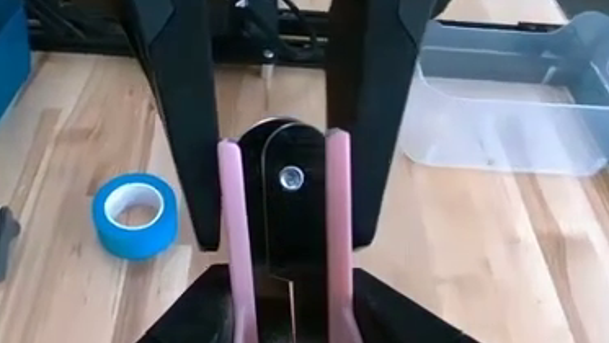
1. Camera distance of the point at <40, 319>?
32.8 centimeters
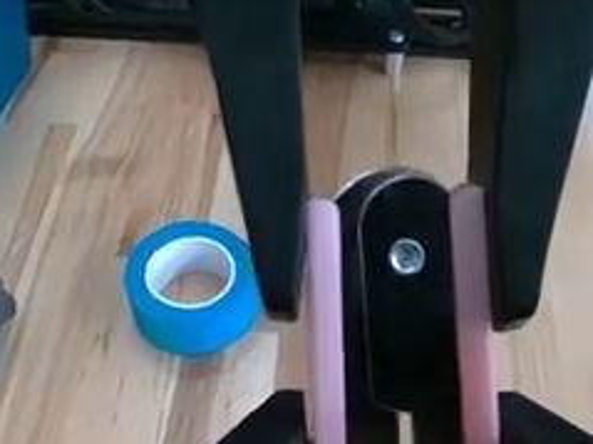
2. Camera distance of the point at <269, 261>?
9.0 centimeters
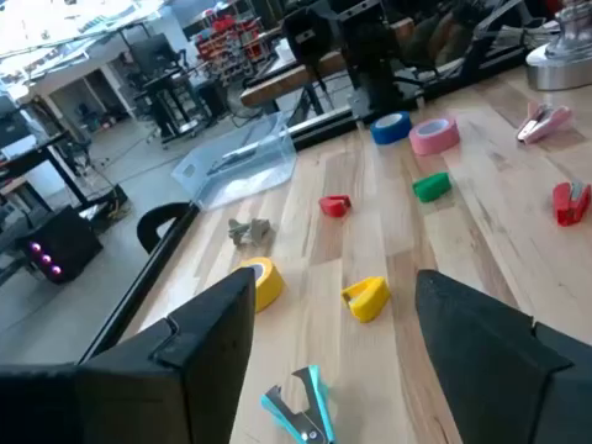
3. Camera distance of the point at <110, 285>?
292.3 centimeters
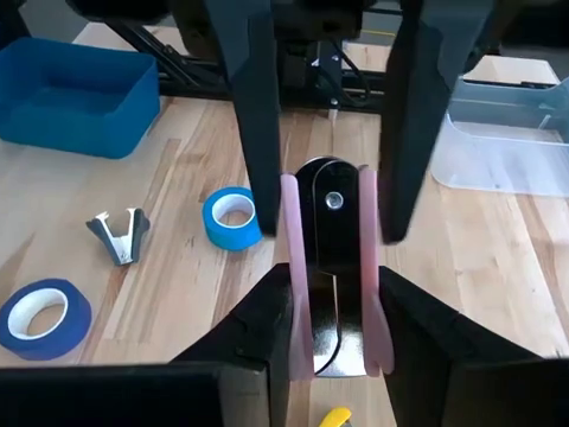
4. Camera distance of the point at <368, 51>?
62.5 centimeters
